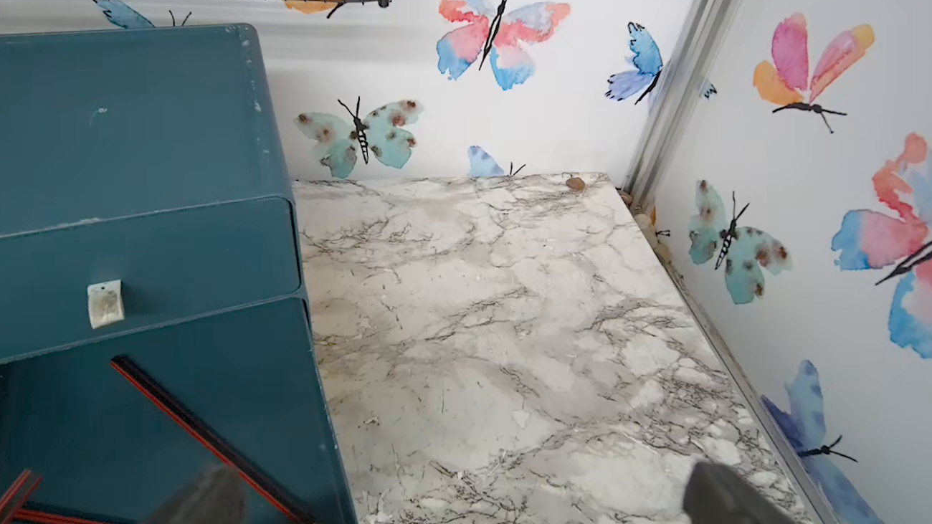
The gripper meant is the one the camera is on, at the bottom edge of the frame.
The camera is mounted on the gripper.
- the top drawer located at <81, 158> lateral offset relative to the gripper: 19.3 cm to the left
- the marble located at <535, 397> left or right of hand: Right
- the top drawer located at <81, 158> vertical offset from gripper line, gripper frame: 0.5 cm up
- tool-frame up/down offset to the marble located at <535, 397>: 23.3 cm down
